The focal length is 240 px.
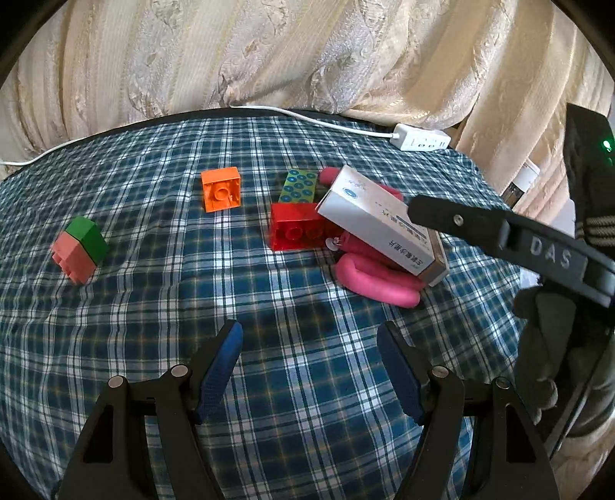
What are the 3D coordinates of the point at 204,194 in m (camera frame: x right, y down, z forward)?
(-0.084, -0.053, 0.174)

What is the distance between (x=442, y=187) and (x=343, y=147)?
16.5 cm

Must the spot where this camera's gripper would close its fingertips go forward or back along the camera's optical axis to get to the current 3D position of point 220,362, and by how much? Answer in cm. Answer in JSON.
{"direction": "back", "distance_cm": 4.7}

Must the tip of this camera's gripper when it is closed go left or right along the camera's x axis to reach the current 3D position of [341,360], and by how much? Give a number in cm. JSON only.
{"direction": "right", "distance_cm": 2.1}

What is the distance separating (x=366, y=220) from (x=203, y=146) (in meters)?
0.236

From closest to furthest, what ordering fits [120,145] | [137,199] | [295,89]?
[137,199]
[120,145]
[295,89]

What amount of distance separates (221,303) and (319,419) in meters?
0.093

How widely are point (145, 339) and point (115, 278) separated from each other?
0.186ft

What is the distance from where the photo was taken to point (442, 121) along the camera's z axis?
0.325 meters

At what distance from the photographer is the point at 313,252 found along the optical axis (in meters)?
0.184

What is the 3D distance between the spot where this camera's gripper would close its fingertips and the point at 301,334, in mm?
16

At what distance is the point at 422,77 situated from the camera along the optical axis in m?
0.325

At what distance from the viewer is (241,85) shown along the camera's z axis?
0.309 metres

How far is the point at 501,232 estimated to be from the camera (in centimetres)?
6.5

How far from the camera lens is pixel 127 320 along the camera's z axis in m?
0.117

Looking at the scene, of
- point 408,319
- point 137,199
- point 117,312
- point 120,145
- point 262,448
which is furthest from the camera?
point 120,145

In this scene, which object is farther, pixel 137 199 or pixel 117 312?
pixel 137 199

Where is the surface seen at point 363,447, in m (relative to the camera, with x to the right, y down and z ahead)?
(0.032, 0.107, 0.102)

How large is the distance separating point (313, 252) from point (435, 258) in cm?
9.1

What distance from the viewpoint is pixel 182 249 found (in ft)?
0.526

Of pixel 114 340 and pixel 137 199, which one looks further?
pixel 137 199

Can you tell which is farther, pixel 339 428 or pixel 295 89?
pixel 295 89

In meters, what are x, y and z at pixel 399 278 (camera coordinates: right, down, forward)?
(0.064, 0.012, 0.158)

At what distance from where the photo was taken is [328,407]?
0.117 m

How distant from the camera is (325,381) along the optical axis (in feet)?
0.413

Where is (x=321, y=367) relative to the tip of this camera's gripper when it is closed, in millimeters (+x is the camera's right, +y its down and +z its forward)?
(8, 29, 0)

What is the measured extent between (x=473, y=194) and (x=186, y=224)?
442 mm
